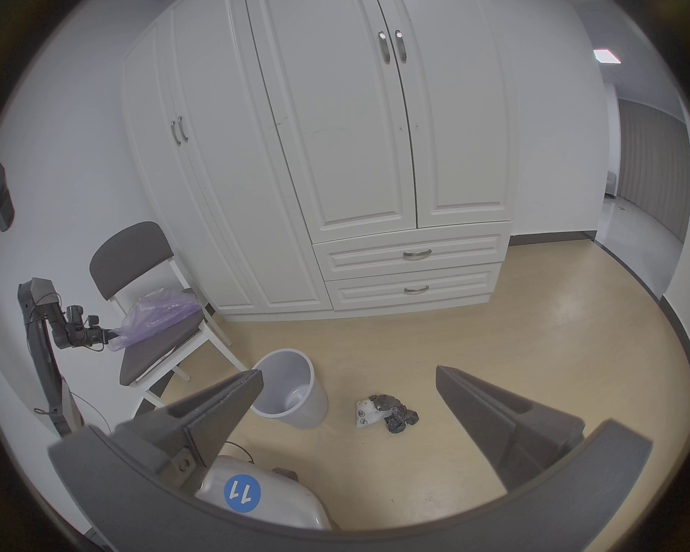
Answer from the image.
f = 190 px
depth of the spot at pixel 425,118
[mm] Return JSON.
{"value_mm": 435}
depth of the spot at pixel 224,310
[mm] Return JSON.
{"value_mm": 1055}
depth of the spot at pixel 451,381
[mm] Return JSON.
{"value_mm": 76}
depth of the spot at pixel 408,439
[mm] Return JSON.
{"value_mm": 471}
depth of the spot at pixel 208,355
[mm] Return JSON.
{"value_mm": 918}
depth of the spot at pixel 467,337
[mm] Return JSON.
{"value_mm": 717}
